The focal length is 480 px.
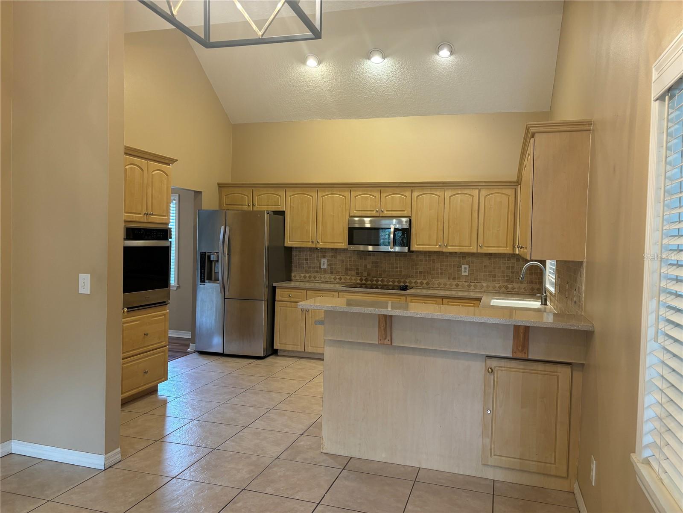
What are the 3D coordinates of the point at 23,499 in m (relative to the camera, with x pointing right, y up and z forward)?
(-1.72, -1.31, 2.62)

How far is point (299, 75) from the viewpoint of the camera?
5.91 metres

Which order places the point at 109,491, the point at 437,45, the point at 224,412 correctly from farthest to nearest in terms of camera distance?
the point at 437,45 → the point at 224,412 → the point at 109,491

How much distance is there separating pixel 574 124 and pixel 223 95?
4.86 metres

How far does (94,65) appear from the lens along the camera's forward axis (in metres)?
2.96

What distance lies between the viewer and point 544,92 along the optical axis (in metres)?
5.45

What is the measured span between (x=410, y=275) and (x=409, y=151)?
1574 millimetres

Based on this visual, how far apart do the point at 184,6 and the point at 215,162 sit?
9.96ft

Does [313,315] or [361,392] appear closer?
[361,392]

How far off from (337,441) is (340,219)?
3.31 metres

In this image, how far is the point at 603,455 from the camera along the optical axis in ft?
7.23

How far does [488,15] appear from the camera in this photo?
15.5ft

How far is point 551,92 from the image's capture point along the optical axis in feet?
17.8

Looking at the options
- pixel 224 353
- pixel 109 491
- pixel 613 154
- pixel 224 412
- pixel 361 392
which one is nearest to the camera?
pixel 613 154

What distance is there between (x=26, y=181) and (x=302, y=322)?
11.5ft

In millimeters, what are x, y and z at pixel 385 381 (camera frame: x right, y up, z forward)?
(291, -830, 3223)

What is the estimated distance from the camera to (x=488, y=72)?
210 inches

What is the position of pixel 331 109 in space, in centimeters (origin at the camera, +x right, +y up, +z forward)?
(-13, 190, 629)

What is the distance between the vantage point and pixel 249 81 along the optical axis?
617 centimetres

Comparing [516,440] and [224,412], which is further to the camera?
[224,412]

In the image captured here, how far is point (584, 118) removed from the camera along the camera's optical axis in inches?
122

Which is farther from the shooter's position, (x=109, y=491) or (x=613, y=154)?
(x=109, y=491)

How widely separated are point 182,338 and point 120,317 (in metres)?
4.24
